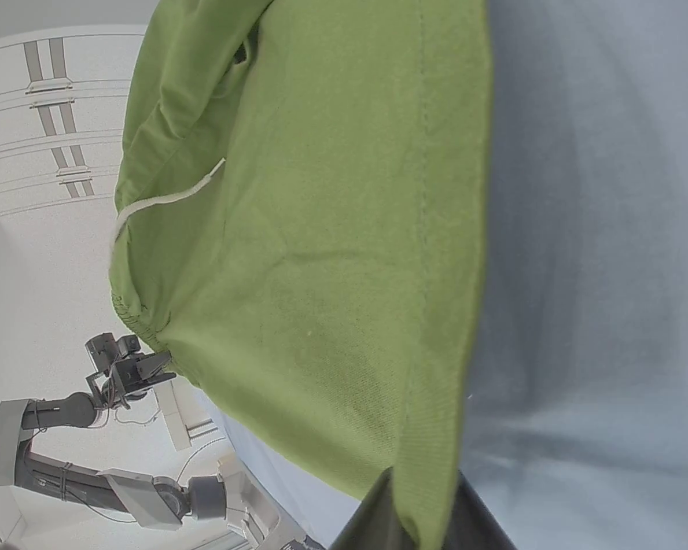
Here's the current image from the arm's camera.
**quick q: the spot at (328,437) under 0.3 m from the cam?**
yes

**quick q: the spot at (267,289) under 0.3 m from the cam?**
yes

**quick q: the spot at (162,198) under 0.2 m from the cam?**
no

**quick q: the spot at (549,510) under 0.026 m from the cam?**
no

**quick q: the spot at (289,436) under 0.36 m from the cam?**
yes

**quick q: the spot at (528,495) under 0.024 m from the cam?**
no

